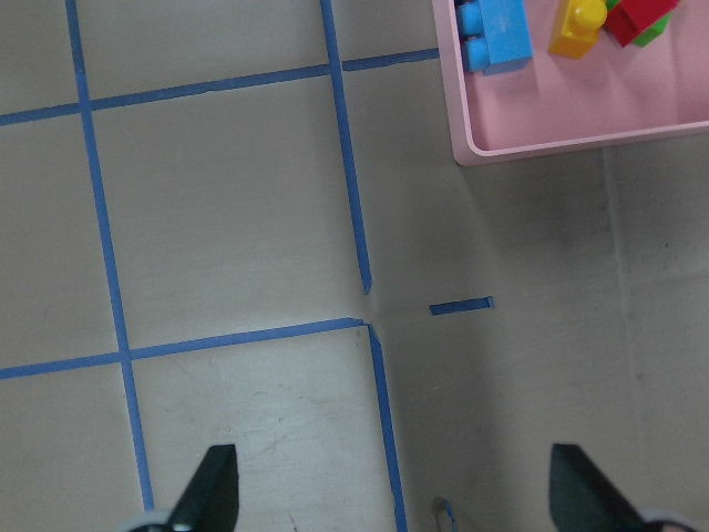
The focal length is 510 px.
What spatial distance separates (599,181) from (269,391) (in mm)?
370

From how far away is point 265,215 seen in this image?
0.487 m

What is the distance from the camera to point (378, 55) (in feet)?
1.578

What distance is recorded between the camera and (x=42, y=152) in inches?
19.15

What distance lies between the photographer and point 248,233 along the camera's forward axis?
48.8 centimetres

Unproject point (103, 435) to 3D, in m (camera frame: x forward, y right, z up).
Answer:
(0.495, -0.245, -0.161)

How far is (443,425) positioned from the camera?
49.1 cm

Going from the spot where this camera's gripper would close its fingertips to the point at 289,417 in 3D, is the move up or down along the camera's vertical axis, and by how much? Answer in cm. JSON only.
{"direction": "down", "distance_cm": 8.6}

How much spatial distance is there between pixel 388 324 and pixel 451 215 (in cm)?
11.9

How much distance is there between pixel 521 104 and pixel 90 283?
44.1cm

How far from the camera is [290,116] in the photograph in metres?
0.483

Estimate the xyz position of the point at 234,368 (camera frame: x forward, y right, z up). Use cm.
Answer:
(49.2, -11.8, -9.6)

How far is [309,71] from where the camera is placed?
0.482 m

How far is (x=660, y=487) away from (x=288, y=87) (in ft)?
1.709

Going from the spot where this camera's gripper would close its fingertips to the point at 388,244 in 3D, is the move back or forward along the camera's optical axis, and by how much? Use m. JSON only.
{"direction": "forward", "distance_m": 0.326}

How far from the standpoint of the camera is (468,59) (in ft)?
1.506

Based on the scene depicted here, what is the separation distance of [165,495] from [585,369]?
42.1cm

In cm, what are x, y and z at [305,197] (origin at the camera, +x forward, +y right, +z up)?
(48.6, -4.9, 6.7)

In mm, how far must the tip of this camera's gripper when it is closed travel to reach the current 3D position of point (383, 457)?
356

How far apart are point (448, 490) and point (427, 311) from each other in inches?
6.82

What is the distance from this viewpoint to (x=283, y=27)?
1.577 feet

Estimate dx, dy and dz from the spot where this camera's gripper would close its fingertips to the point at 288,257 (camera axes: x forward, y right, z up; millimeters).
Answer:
(328, -78, 67)
